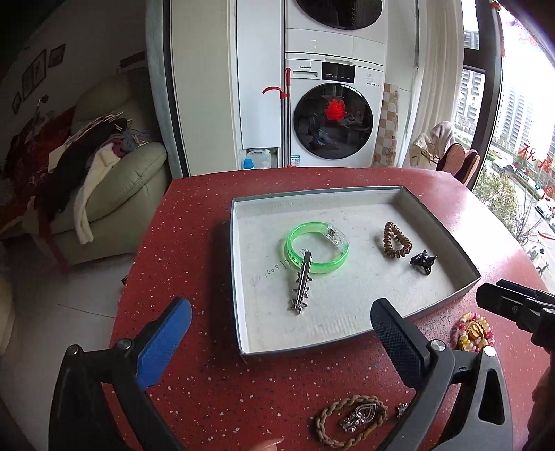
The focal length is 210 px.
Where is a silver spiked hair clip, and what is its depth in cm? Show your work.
Position in the image: (301, 284)
Edge pixels: (297, 314), (309, 251)
Size in pixels = sqrt((309 - 297)**2 + (314 - 251)**2) = 64 px
Physical size ~ 6.5 cm
Depth = focal length * physical size / size in pixels = 210 * 6.5 / 64 = 21.3 cm
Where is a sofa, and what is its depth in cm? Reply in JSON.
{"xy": [114, 180], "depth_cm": 63.0}
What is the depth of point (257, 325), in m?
0.19
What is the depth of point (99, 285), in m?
0.81
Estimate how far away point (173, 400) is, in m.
0.13
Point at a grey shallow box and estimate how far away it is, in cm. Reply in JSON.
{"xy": [441, 228], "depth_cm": 24.9}
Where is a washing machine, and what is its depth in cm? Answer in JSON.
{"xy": [332, 114], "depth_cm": 106.9}
